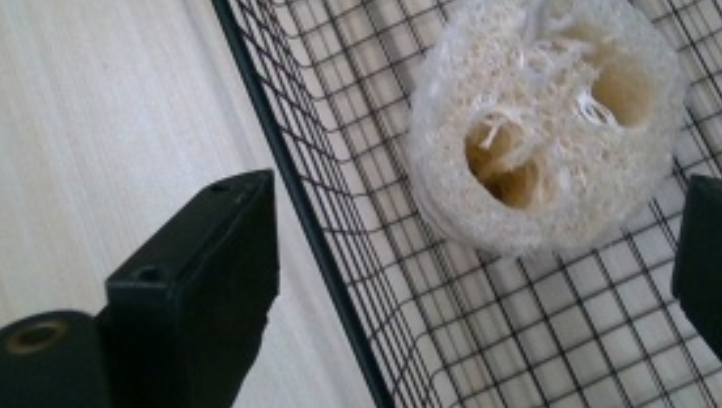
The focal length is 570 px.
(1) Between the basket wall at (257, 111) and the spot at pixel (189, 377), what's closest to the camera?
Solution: The spot at pixel (189, 377).
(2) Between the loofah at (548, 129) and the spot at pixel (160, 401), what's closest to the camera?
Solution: The spot at pixel (160, 401).
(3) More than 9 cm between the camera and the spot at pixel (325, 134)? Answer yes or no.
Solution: Yes.
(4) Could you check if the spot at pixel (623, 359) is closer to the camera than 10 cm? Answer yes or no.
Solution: No.
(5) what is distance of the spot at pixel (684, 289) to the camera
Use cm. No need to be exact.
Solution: 9 cm.
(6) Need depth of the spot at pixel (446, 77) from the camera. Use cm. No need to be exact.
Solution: 12 cm.
